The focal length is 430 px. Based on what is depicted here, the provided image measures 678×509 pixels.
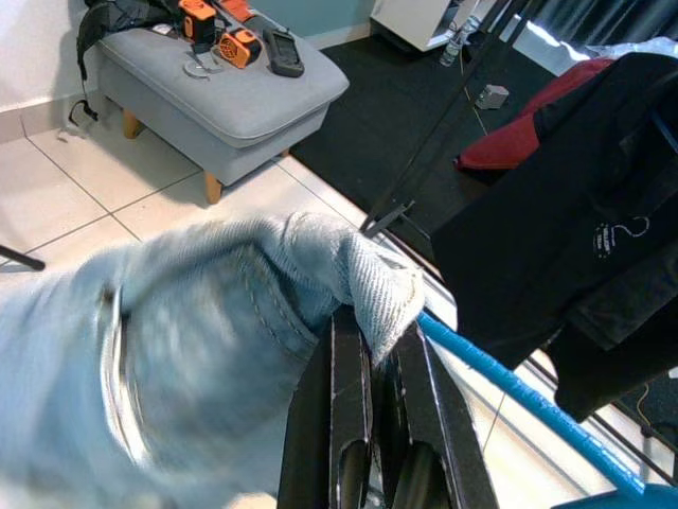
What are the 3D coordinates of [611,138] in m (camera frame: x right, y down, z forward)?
(0.417, -0.178, 0.664)

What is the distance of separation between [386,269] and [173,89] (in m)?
0.982

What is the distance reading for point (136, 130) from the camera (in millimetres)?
1172

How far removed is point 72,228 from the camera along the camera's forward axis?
97.2 centimetres

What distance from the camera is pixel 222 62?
0.987m

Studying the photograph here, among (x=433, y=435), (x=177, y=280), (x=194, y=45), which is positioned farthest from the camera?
(x=194, y=45)

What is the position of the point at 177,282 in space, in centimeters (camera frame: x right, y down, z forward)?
(-4.6, 0.8, 12.0)

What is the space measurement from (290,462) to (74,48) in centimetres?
125.2

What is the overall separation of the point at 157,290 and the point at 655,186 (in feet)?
2.291

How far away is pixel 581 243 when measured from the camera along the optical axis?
704 mm

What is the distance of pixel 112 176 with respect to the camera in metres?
1.086

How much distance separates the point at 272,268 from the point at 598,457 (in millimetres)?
98

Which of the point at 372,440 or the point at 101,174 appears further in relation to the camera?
the point at 101,174

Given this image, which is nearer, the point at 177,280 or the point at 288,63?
the point at 177,280

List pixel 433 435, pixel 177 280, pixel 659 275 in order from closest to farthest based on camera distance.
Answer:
pixel 433 435 < pixel 177 280 < pixel 659 275

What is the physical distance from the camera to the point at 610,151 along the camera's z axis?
66.4 cm

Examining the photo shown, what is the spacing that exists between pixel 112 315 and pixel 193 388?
0.033 metres

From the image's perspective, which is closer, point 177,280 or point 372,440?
point 372,440

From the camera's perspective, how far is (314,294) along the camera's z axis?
0.104m

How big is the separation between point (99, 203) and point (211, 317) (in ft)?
3.533

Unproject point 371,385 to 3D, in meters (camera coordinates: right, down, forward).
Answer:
(0.005, 0.024, 0.079)

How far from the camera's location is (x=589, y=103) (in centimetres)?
70.4

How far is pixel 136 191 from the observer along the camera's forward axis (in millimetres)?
1088
